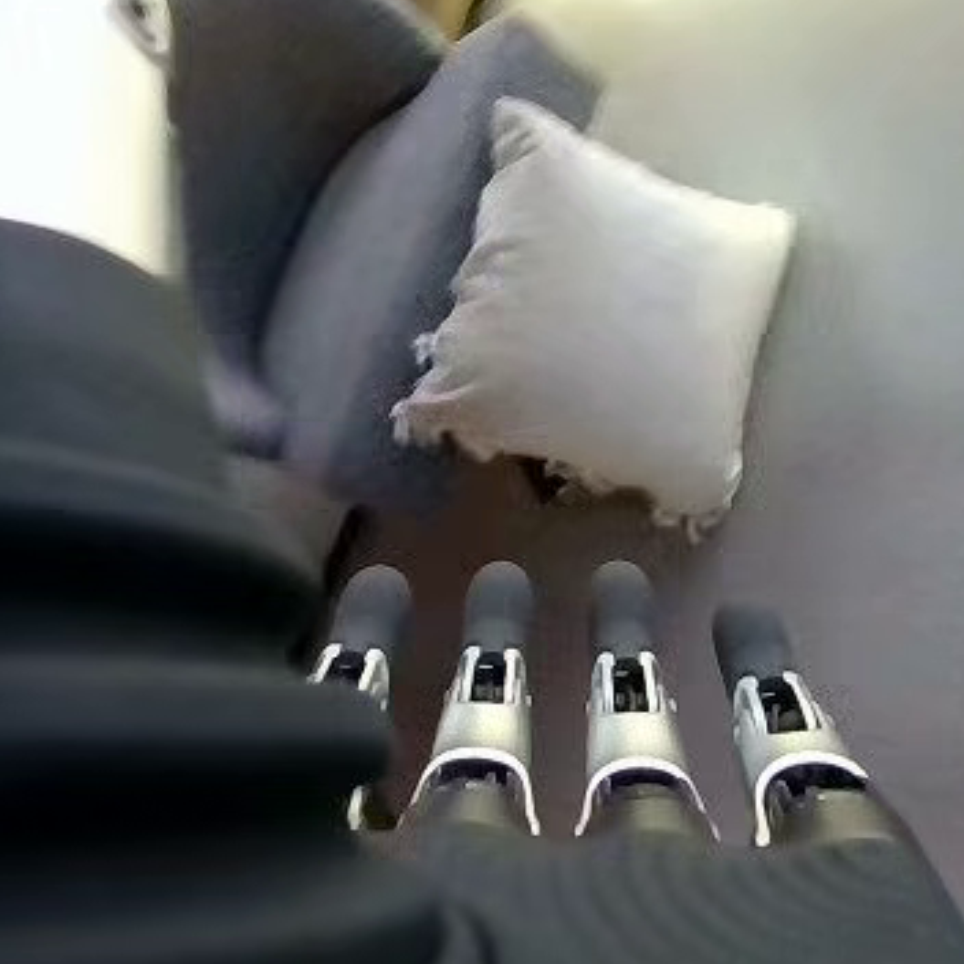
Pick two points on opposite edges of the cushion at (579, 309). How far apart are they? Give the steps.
Physical size: about 35.3 cm
Edges: (461, 269), (752, 368)
Apparent size = sqrt((752 - 461)^2 + (368 - 269)^2) = 307 px
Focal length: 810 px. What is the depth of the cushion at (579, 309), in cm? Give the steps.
Distance from the camera = focal length * physical size / apparent size = 810 * 35.3 / 307 = 93.1 cm
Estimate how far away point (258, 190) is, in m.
1.36
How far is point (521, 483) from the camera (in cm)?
138.3
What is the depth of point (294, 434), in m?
1.10
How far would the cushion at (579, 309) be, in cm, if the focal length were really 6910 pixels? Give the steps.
Distance from the camera = focal length * physical size / apparent size = 6910 * 35.3 / 307 = 794.5 cm
